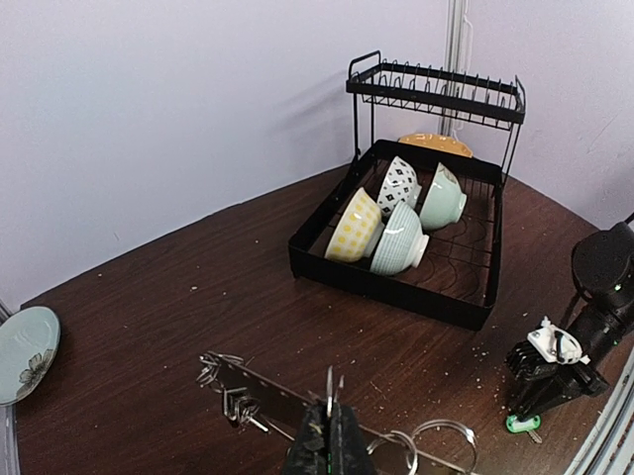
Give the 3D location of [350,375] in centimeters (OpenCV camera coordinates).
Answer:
(2.8, 15.3, 37.9)

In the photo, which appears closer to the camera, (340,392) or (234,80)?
(340,392)

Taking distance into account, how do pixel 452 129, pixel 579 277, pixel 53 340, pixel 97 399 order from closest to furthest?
pixel 579 277 < pixel 97 399 < pixel 53 340 < pixel 452 129

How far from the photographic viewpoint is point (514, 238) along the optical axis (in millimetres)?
550

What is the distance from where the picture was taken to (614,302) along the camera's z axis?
220 mm

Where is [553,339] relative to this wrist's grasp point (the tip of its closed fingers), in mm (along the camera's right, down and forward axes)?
(210, 34, 160)

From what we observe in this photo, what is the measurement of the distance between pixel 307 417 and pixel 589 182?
2.684 feet

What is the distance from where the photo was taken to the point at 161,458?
0.967 feet

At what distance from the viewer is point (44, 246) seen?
18.03 inches

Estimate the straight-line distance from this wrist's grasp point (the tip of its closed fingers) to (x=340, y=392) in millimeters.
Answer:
294

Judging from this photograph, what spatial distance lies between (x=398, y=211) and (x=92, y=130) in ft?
1.620

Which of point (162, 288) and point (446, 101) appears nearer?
point (446, 101)

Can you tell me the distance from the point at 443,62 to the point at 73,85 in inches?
33.39

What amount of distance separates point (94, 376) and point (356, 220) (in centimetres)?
43.0

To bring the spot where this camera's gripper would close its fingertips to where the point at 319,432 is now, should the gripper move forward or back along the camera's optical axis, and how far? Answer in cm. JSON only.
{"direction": "back", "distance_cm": 1.9}

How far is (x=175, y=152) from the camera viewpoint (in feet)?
1.758

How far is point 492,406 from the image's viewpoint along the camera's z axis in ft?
1.084

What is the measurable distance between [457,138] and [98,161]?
0.907 meters

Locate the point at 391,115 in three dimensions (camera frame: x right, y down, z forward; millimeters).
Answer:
(165, -335, 787)

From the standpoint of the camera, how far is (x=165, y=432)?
0.319 metres

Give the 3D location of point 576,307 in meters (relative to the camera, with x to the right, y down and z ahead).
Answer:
(0.397, 0.095, 0.424)

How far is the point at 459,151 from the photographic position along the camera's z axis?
0.799m

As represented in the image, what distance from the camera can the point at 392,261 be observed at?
1.401 ft

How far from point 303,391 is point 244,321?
136 millimetres

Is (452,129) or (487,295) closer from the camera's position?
(487,295)

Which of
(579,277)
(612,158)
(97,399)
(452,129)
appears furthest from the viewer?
(452,129)

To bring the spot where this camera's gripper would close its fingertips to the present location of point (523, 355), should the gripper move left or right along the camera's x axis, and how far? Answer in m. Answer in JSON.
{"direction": "right", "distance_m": 0.171}
